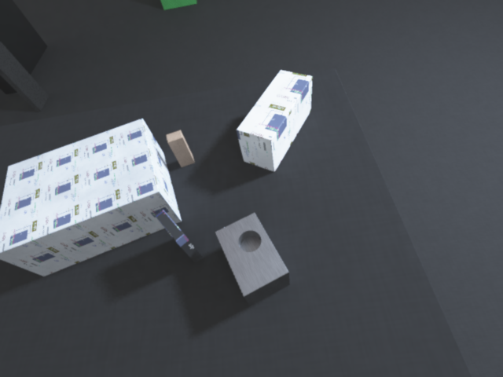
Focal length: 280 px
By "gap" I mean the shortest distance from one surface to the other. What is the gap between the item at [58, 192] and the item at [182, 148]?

~0.022 m

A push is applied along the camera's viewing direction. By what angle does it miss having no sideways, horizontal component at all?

~35°

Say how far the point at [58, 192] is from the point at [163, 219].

~0.152 m

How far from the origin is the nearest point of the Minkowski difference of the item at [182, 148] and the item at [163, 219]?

~0.123 m

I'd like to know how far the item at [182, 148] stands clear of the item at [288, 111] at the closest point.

~0.083 m

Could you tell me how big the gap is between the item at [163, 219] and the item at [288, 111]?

~0.149 m

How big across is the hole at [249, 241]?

~0.027 m

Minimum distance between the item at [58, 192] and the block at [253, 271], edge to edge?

~0.078 m

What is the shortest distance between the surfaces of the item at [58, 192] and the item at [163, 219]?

~0.021 m

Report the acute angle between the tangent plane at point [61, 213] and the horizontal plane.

~0°

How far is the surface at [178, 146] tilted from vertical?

~0°

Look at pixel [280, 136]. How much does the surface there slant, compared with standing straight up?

~0°

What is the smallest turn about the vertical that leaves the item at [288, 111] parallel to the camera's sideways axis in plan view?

~61°

